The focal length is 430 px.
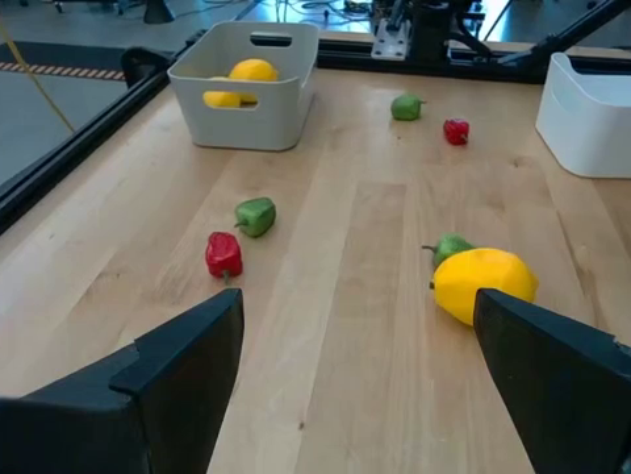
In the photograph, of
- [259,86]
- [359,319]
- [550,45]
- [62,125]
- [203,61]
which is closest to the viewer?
[359,319]

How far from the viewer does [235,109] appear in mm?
448

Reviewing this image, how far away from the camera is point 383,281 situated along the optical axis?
33.5 centimetres

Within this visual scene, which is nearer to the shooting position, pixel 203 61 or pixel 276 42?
pixel 203 61

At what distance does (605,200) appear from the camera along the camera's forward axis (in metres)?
0.408

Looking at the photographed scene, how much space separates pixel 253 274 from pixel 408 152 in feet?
0.787

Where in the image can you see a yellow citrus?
[484,285]

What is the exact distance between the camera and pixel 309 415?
0.837 ft

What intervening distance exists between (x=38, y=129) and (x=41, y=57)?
1217 millimetres

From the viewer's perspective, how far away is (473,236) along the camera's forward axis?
1.220 ft

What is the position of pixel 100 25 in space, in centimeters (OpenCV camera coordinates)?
(-188.0, -184.5, 374.4)

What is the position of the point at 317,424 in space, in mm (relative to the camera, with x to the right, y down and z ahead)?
(1, 111, 251)

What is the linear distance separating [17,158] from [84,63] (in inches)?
50.40

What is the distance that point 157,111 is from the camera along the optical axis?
21.96 inches

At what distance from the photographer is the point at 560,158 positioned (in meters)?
0.450

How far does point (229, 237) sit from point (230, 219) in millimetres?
56

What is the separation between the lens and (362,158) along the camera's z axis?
1.535 ft

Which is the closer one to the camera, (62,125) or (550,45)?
(550,45)
